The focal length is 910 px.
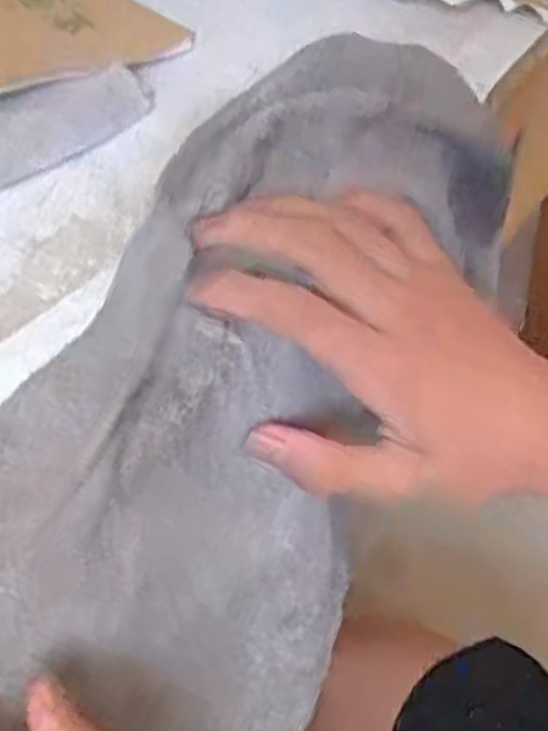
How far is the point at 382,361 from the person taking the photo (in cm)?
33.4

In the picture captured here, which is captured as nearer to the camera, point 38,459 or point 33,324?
point 38,459

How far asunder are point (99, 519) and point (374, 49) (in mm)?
238

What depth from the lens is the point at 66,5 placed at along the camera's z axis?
0.492 metres

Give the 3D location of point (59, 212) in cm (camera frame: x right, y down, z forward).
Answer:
(-8.7, -6.4, 38.6)

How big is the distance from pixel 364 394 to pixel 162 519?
0.083m

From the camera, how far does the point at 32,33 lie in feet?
1.544

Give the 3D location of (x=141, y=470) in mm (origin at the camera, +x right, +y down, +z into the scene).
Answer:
(-41, 33, 305)

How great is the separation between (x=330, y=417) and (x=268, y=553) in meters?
0.073

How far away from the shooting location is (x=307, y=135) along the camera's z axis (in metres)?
0.377

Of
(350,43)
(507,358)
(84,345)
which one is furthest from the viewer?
(350,43)

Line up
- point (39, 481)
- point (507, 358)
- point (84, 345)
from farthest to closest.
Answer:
point (507, 358) > point (84, 345) > point (39, 481)

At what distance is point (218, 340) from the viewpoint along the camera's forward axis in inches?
12.88

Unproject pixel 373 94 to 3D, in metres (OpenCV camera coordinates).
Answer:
(0.044, -0.119, 0.387)

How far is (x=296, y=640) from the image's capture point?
0.421m

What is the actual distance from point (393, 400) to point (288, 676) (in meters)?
0.158

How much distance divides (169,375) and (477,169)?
0.588ft

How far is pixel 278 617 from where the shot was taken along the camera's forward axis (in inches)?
15.90

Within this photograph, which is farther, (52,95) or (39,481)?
(52,95)

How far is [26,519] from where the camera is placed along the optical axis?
28.3cm

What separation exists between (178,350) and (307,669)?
0.610 feet

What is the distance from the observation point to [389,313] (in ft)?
1.097

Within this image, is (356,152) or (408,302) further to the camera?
(356,152)
